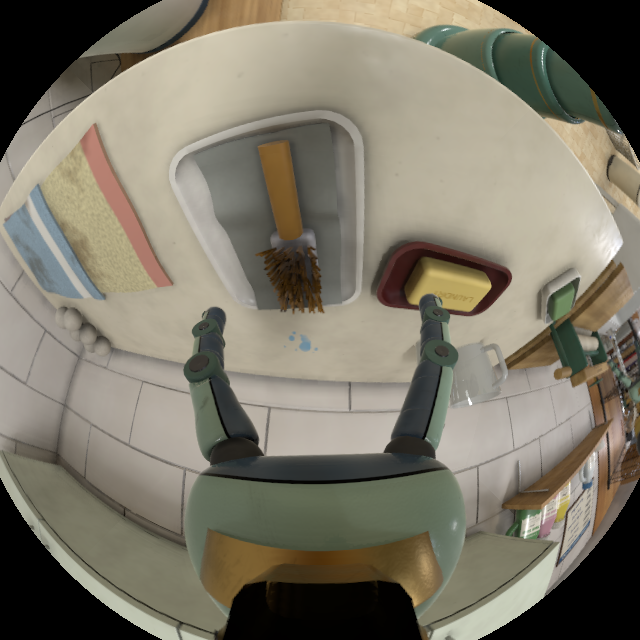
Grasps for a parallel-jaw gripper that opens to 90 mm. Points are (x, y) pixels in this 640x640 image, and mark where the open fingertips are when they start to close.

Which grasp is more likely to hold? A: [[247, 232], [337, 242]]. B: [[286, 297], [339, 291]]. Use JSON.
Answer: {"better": "A", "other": "off_balance"}

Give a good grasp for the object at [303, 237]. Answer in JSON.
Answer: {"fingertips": [[255, 242], [330, 234]]}

